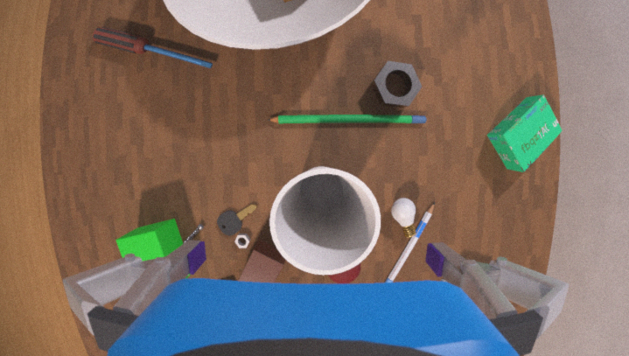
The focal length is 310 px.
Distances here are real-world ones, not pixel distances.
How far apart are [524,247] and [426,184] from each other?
6.15 inches

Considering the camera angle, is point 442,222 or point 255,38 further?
point 442,222

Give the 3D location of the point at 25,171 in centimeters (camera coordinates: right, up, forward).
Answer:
(-137.8, 2.5, 104.7)

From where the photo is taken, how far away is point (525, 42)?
273mm

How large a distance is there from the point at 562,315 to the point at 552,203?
0.40 metres

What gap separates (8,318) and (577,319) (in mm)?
2676

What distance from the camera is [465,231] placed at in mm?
300

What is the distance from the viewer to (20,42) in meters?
0.96

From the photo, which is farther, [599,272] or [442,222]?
[599,272]

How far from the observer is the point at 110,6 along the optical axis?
0.878 feet

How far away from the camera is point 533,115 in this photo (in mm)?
252

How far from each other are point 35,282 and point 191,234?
65.39 inches

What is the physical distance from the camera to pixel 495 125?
0.28 meters

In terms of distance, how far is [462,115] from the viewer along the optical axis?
285 millimetres

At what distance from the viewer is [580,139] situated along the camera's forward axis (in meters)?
0.45

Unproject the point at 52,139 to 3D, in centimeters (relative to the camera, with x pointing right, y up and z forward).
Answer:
(-32.0, 4.5, 28.7)

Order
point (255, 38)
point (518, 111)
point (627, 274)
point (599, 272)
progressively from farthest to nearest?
point (599, 272)
point (627, 274)
point (518, 111)
point (255, 38)
